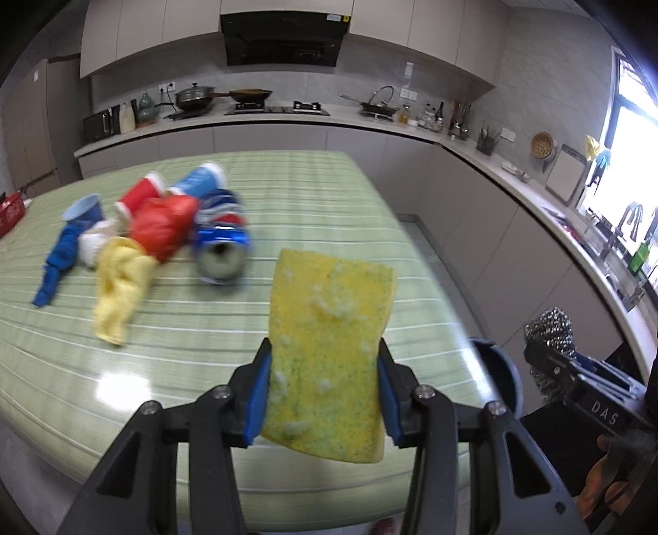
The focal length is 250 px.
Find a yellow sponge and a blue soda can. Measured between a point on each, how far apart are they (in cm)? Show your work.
Yellow sponge: pixel (329, 354), depth ≈ 10.5 cm
Blue soda can: pixel (221, 246), depth ≈ 21.5 cm
Gap across the image ≈ 11.3 cm
Depth gap = 21.5 - 10.5 = 11.0 cm
Straight-line distance = √(gap across the image² + depth gap²) = √(11.3² + 11.0²) = 15.8 cm
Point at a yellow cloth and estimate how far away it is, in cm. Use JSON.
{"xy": [117, 284], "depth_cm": 18.6}
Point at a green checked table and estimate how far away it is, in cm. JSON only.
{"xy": [288, 206], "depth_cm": 37.3}
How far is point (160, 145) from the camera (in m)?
1.307
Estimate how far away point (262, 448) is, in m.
0.140
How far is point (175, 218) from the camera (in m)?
0.256
